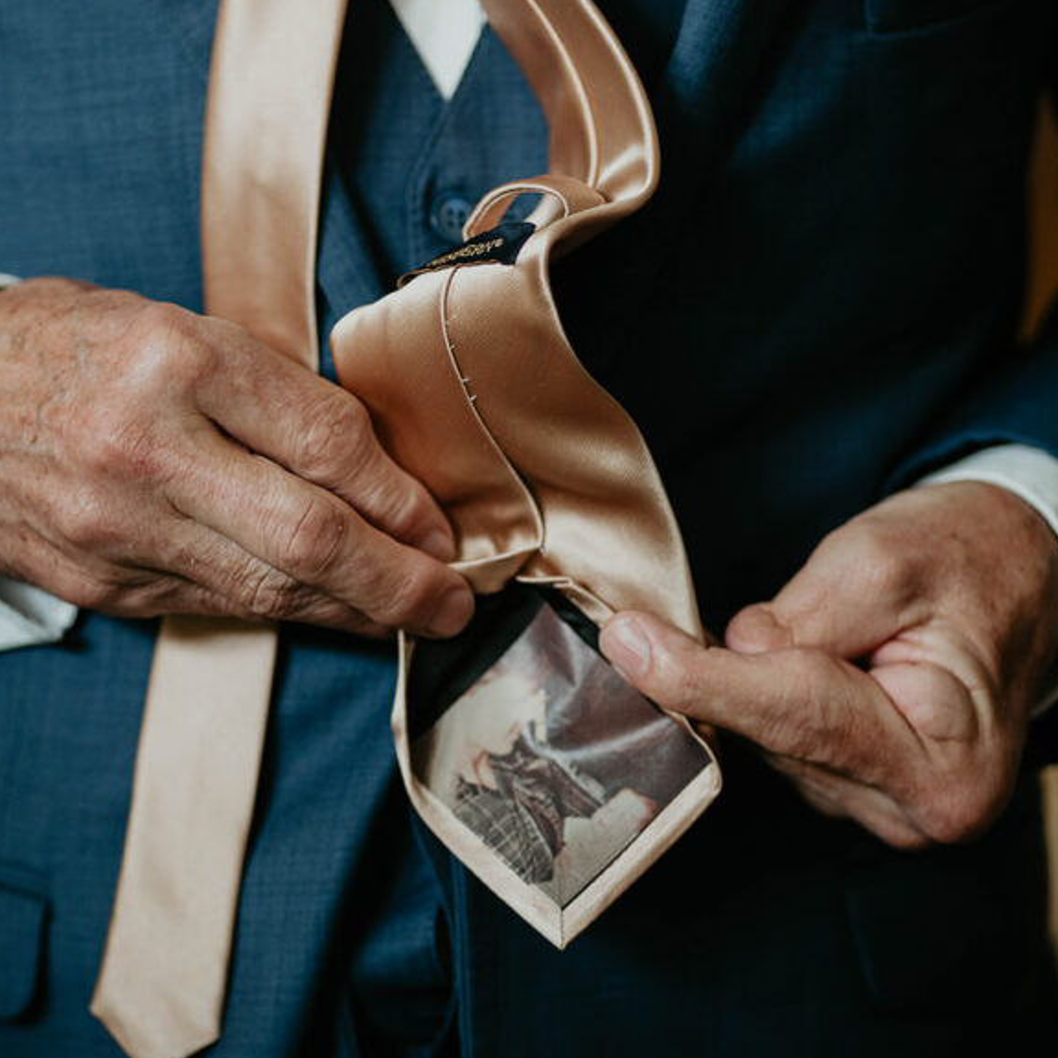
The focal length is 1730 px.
The photo places the spot at (908,552) at a depth of 46 cm.
The actual distance between the small photograph inside tie at (547,747) and the spot at (54,471) is close to 14 cm.
The distance between the lens and the small photograph inside tie at (547,747) is 44 cm.
The spot at (659,264) has a depth from the camera of 46 cm.
The camera sees the spot at (54,471) at a depth of 44 cm.
Measured in 3D, the distance from the spot at (908,552) to the spot at (659,264) is 10 cm.
The spot at (510,740) appears at a camera distance of 44 cm.
